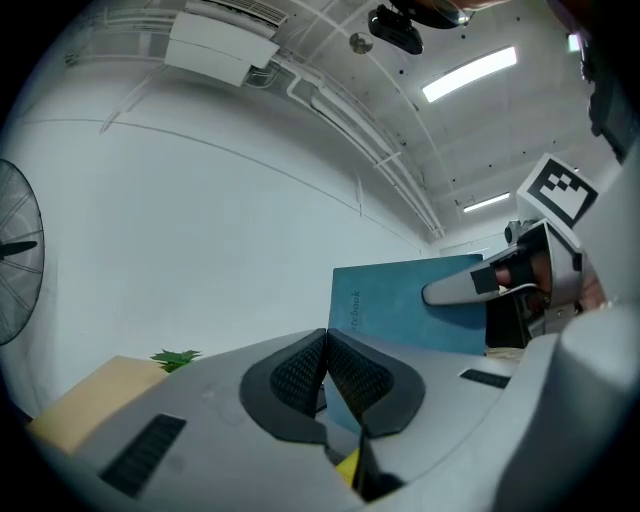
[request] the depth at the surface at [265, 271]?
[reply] Approx. 0.9m
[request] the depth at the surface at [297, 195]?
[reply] Approx. 1.2m
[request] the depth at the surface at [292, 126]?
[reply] Approx. 1.4m
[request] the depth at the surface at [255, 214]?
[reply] Approx. 0.9m
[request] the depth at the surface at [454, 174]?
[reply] Approx. 2.6m
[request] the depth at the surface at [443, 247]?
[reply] Approx. 3.9m
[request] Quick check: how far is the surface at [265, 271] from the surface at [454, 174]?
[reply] Approx. 4.3m
